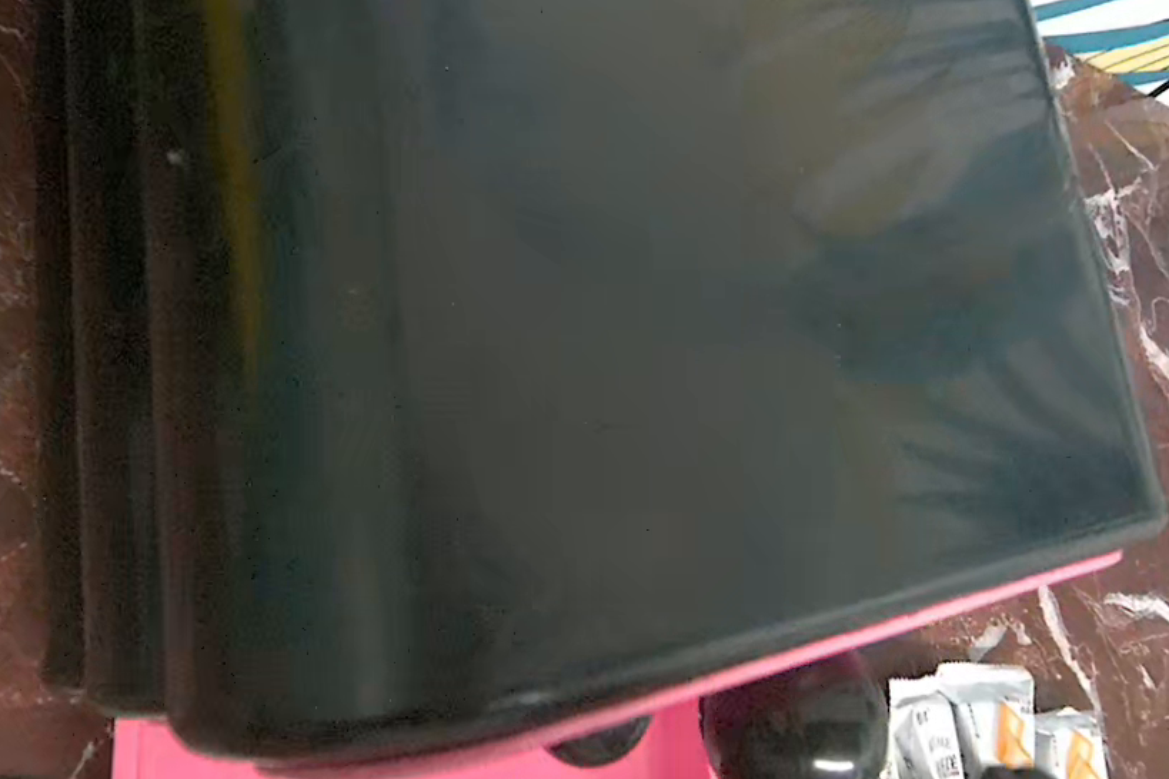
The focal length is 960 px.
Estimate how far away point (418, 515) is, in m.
0.110
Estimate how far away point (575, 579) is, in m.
0.112
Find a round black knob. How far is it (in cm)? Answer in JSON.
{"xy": [795, 732], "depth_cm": 15.8}
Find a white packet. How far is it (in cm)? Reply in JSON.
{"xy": [919, 709], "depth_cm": 36.8}
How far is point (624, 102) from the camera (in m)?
0.139
